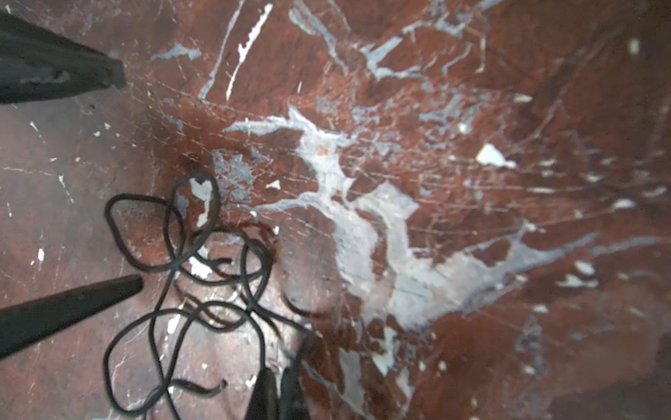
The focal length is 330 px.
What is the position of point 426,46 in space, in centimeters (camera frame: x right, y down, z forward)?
(2.4, -4.3, 9.7)

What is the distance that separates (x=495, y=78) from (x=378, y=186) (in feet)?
0.128

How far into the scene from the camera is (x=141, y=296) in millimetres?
118

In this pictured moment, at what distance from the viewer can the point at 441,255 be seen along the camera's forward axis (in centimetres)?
9.9

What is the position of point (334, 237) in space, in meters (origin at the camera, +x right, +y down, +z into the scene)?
(-0.001, 0.008, 0.104)

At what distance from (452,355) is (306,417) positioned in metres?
0.045

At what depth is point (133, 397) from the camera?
120 millimetres

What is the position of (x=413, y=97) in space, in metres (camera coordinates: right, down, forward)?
(0.021, -0.030, 0.098)

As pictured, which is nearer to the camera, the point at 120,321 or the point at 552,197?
the point at 552,197

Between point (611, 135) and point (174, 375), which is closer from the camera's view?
point (611, 135)

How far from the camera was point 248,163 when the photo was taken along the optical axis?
0.108 meters

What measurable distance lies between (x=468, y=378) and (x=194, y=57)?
12.6cm

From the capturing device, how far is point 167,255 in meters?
0.115

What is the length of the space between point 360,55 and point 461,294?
0.069 metres

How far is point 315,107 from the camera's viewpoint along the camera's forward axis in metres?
0.103

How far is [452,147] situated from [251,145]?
60 mm

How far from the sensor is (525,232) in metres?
0.096

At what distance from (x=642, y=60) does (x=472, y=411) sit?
90mm

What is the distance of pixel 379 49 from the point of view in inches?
3.90

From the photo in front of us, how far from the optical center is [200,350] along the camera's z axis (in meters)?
0.114

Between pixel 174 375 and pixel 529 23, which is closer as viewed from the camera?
pixel 529 23
